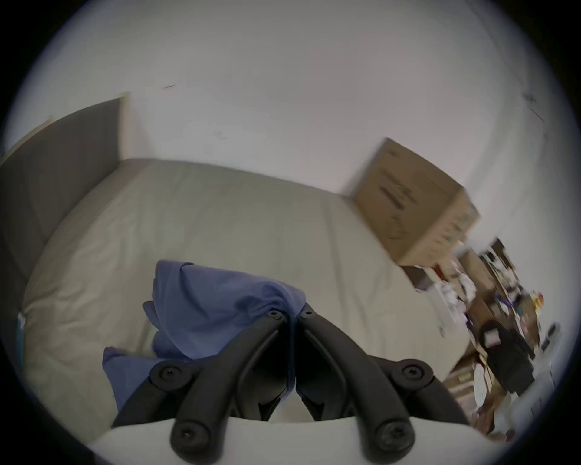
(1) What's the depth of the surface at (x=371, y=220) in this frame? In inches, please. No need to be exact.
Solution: The camera is 38 inches from the surface at (x=371, y=220).
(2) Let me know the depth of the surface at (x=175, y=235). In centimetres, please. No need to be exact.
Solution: Approximately 44 centimetres.
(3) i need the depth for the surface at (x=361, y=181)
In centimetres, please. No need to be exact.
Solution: It's about 108 centimetres away.
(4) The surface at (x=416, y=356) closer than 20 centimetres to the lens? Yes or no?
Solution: no
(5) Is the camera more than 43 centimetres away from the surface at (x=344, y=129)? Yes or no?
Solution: yes
